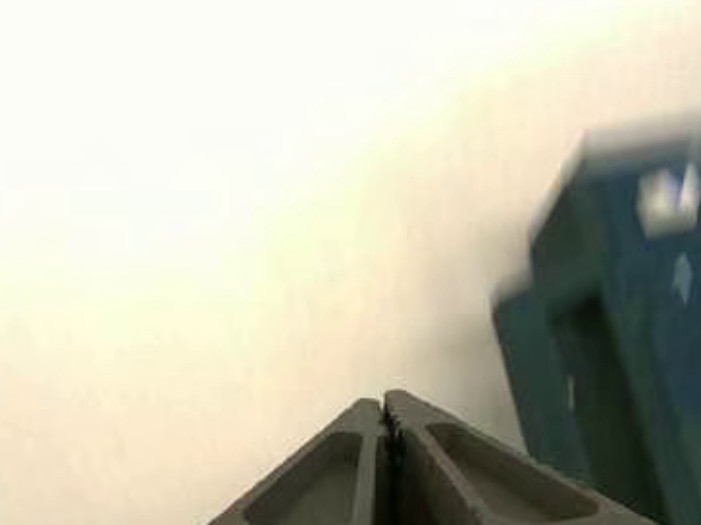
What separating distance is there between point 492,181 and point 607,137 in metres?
0.062

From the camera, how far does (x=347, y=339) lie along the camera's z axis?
1.241 ft

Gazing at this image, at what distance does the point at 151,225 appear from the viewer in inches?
15.59

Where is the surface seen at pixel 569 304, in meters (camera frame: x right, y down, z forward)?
(0.083, 0.016, 0.319)

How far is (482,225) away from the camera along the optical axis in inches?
15.62

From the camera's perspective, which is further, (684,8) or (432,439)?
(684,8)

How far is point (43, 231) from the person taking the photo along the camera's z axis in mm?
395

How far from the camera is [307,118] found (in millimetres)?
415

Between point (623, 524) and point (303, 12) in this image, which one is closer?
point (623, 524)

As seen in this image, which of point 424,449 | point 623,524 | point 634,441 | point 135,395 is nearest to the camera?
point 623,524

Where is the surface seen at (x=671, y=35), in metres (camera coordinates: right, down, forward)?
(0.163, -0.116, 0.432)

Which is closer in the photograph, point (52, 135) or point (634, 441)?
point (634, 441)

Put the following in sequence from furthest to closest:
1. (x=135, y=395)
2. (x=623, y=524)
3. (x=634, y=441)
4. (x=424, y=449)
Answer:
(x=135, y=395), (x=634, y=441), (x=424, y=449), (x=623, y=524)

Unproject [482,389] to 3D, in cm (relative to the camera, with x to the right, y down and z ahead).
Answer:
(5.8, 5.7, 37.1)

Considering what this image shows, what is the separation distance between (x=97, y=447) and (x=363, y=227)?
0.156m

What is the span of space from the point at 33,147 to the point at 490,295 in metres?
0.233

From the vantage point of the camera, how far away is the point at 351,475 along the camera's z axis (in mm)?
103

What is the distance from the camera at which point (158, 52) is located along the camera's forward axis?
1.400 feet

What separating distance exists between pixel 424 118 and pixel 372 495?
33.4cm

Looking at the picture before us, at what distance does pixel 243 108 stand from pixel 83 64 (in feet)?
0.284

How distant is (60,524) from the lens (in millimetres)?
350

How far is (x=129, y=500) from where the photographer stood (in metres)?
0.354
